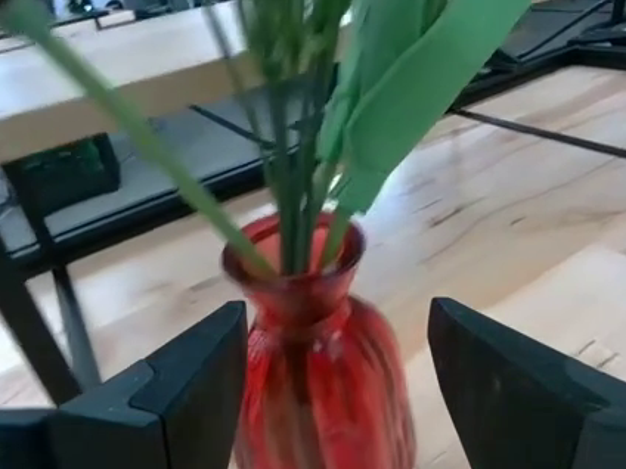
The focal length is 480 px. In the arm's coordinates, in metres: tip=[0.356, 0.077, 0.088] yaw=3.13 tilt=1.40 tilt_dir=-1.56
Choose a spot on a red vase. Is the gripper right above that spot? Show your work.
Red vase: pixel (318, 366)
Going straight down, the gripper lands at: (349, 430)
Gap right in the image: about -0.007 m
Gap up in the image: about 0.008 m
Image right, in the arm's axes = (cos(yaw), sin(yaw)) = (cos(3.13), sin(3.13)) = (-1.000, 0.012)
Image up, in the arm's axes = (-sin(yaw), cos(yaw)) = (-0.012, -1.000)
Move = gap right * image right + gap up * image up = -0.007 * (-1.000, 0.012) + 0.008 * (-0.012, -1.000) = (0.007, -0.008) m
New position = tip + move = (0.356, 0.077) + (0.007, -0.008) = (0.363, 0.069) m
Length of the move = sqrt(0.007^2 + (-0.008)^2) = 0.011 m
Lined up (within 0.02 m)? 0.011 < 0.02, so yes
